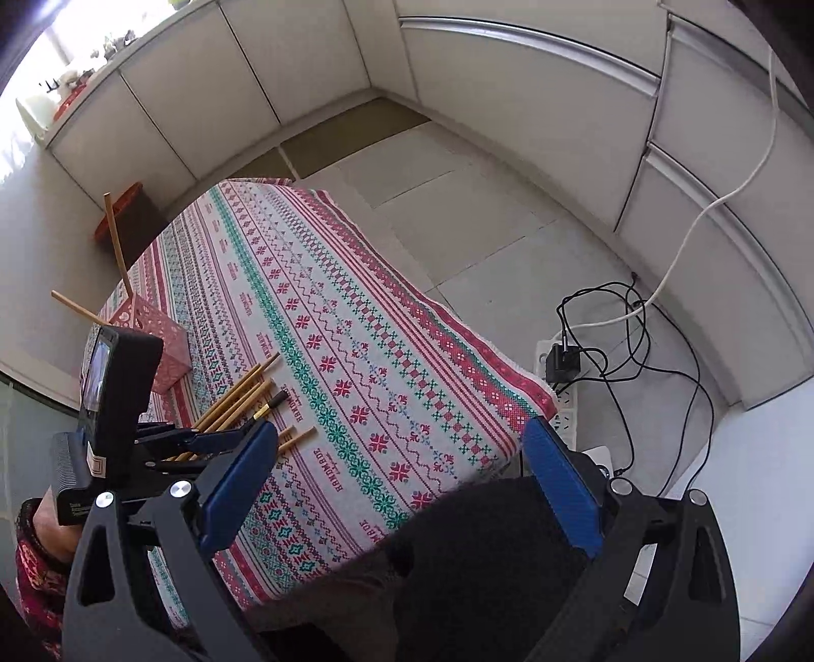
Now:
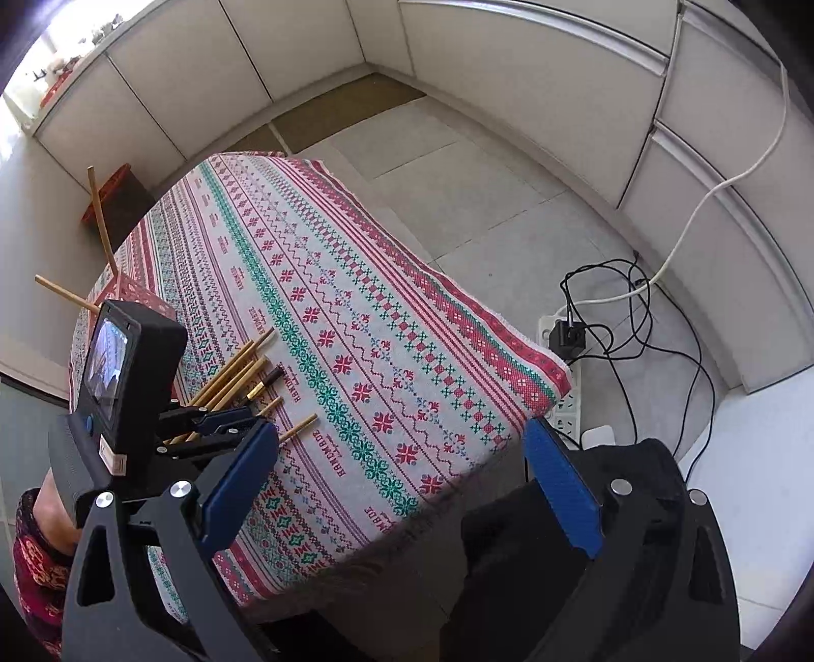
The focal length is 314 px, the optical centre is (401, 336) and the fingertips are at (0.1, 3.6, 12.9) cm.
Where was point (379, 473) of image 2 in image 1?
[374, 489]
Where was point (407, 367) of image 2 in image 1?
[402, 392]
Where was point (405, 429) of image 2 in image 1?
[398, 449]
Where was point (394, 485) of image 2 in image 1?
[387, 500]
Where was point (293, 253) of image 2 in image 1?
[298, 283]
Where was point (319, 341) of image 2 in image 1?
[321, 367]
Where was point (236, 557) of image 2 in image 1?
[238, 563]
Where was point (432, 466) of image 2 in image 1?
[423, 484]
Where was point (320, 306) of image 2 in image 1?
[322, 334]
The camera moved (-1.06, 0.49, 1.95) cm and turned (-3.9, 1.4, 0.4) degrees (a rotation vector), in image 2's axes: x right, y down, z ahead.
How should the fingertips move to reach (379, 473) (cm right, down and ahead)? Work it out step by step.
Match in image 1: (374, 489)
Lens distortion: too large to triangulate
Estimated depth ≈ 21.3 cm
Right of the camera ≈ -1.6 cm
Down from the camera ≈ 10.0 cm
Offset = (right, down, depth) - fingertips = (-1.6, 10.0, 21.3) - (0.1, 3.6, 12.9) = (-1.7, 6.4, 8.4) cm
If I closed now, would that point be between the fingertips? no
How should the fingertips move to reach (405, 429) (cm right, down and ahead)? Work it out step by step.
Match in image 1: (398, 449)
Lens distortion: small
Corrected for the turn = (398, 449) rotated by (3.9, -1.4, -0.4) degrees = (391, 425)
Parallax in x = 391 - 405 = -14 px
Pixels from centre = 391 - 401 = -10 px
Depth = (focal length · move right - pixels from centre · move ahead) / parallax = (314 · (-1.06) - (-10) · 1.95) / (-14) = (-332.84 - (-19.5)) / (-14) = -313.34 / (-14) = 22.4 cm
Right of the camera ≈ 0.2 cm
Down from the camera ≈ 6.8 cm
Offset = (right, down, depth) - fingertips = (0.2, 6.8, 22.4) - (0.1, 3.6, 12.9) = (0.1, 3.2, 9.5) cm
If I closed now, would that point be between the fingertips? no
